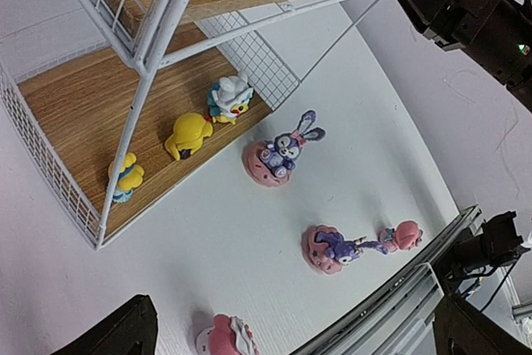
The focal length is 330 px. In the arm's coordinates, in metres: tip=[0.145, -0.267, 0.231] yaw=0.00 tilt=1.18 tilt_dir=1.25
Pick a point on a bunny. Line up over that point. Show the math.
Bunny: at (282, 155)
Where the gripper would land: (140, 329)
Gap right in the picture ≈ 0.120 m
Gap up in the picture ≈ 0.219 m
Picture right, in the arm's axes = (cos(yaw), sin(yaw)) = (cos(0.00), sin(0.00)) = (1.000, 0.000)
Picture up, in the arm's axes = (-sin(yaw), cos(yaw)) = (0.000, 1.000)
Move = gap right · picture right + gap up · picture up = 0.120 · (1.000, 0.000) + 0.219 · (0.000, 1.000) = (0.120, 0.219) m
Goal = tip + move = (0.145, -0.267) + (0.120, 0.219) = (0.265, -0.048) m
Length of the move = √(0.120² + 0.219²) = 0.250 m
Lined up before moving (within 0.02 m)? 0.250 ≥ 0.02, so no
